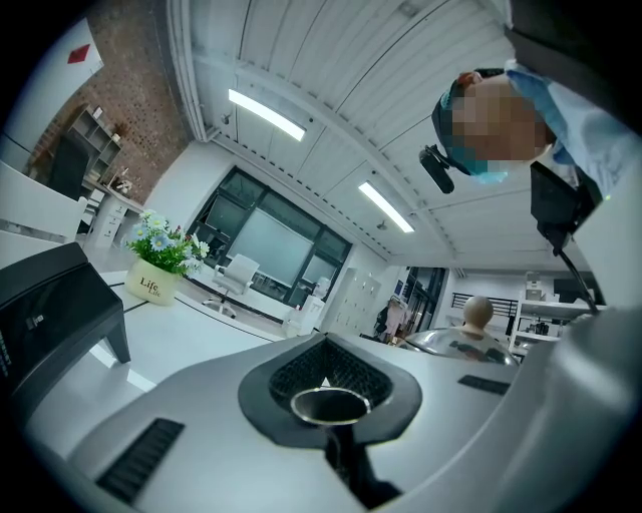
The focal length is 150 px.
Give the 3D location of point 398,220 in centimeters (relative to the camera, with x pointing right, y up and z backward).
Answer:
(122.3, 60.2, -225.5)

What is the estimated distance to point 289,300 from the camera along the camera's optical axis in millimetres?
3444

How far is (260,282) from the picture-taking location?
3188 mm

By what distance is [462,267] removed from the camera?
2.532 metres

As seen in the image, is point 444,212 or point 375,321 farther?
point 375,321

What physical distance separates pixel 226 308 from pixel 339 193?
2.941 m

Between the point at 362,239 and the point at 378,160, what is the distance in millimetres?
2416

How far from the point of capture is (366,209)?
303.6 centimetres

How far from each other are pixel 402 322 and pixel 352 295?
2.369 meters

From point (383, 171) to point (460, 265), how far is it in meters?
2.579

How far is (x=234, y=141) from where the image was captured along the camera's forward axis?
2.508 metres

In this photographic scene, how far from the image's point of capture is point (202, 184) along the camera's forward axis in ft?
7.833

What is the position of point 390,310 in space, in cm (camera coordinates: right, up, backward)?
(193.2, -149.5, -397.8)

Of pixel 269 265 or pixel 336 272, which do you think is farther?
pixel 336 272

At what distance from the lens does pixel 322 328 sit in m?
3.203

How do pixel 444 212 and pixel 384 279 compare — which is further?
pixel 384 279

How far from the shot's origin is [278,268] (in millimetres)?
3367
